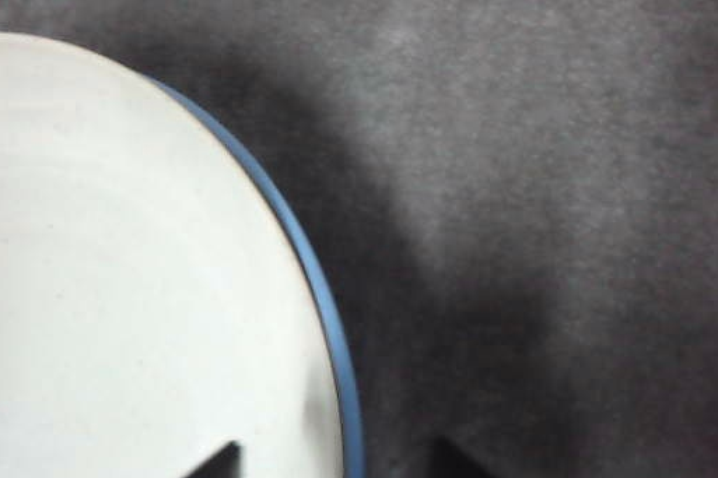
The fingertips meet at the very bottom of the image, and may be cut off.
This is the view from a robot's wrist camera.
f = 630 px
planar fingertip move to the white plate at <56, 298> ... 8 centimeters left, 1 centimeter up
